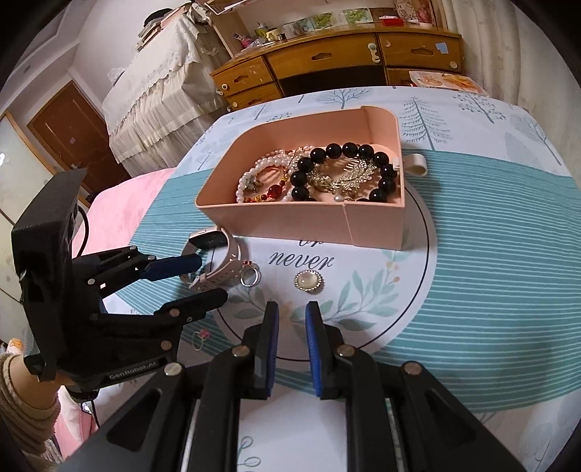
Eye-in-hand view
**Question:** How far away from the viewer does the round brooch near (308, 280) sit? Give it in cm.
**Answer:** 16

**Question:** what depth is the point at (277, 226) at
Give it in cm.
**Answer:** 17

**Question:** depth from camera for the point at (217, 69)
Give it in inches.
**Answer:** 32

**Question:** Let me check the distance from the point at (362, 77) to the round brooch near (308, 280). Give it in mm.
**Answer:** 972

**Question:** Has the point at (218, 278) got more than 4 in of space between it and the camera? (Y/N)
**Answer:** Y

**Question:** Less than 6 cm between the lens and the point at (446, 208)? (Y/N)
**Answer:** N

